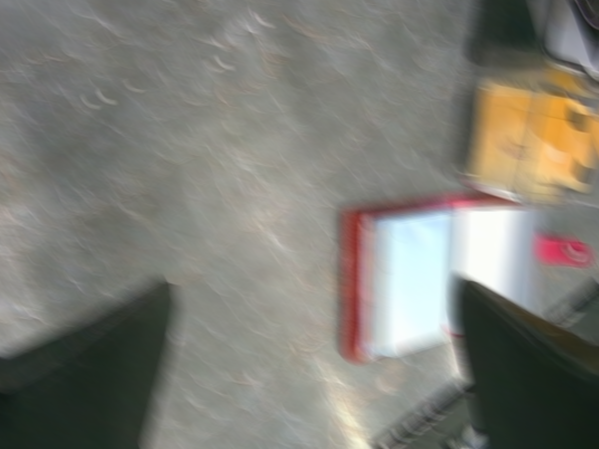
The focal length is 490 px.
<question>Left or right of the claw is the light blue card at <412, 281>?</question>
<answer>Right.</answer>
